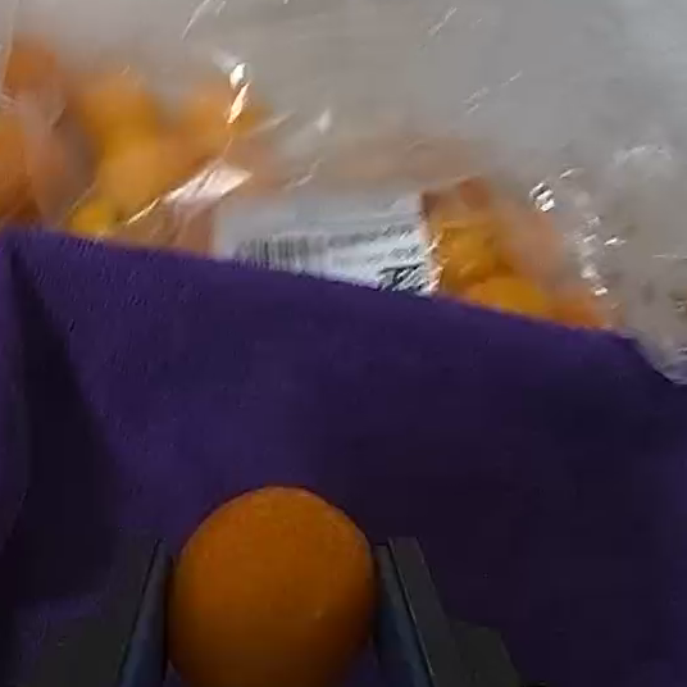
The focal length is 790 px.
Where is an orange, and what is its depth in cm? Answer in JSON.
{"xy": [272, 590], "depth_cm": 10.3}
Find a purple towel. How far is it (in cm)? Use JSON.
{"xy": [685, 560], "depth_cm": 20.1}
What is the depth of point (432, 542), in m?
0.185
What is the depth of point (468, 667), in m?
0.085
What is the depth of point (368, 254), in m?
0.203
